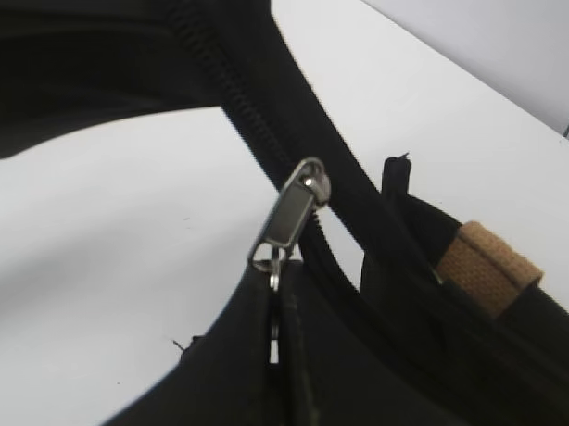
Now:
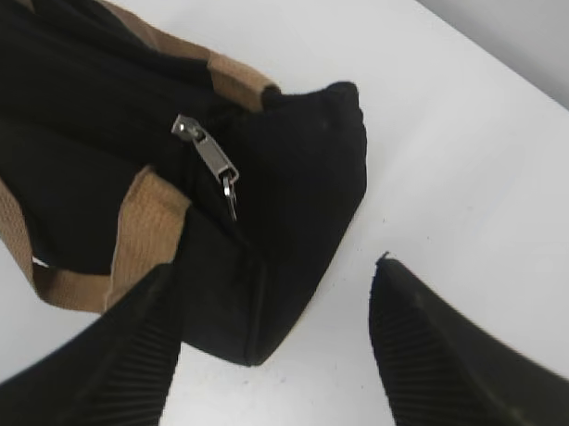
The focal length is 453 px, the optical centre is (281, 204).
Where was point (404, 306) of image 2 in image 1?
on the gripper
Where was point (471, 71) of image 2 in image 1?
out of view
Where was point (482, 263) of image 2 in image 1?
out of view
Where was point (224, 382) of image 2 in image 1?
out of view
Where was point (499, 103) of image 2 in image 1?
out of view
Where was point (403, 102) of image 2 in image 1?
out of view
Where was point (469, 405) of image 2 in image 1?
on the gripper
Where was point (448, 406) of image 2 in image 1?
on the gripper
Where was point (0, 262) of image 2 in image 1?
out of view
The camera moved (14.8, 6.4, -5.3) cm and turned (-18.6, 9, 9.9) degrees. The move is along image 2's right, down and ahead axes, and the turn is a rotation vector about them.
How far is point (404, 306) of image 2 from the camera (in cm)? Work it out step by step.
In image 1: it moves with the camera, so can't triangulate
Depth ≈ 9.5 cm
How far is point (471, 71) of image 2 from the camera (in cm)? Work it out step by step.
In image 1: out of view, so can't triangulate
Depth ≈ 38.1 cm
